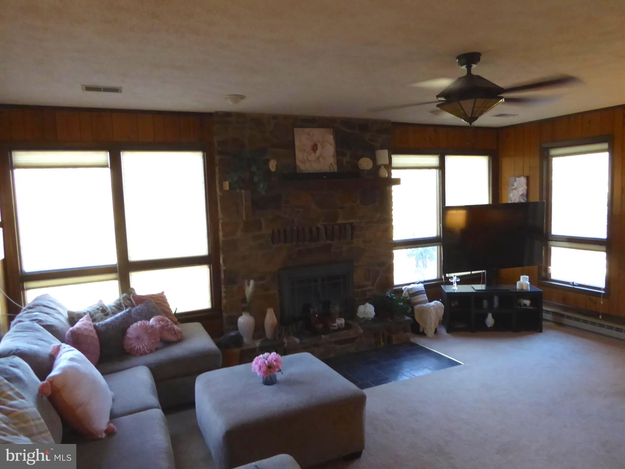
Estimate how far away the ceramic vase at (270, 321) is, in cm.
426.1
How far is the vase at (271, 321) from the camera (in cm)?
426.1
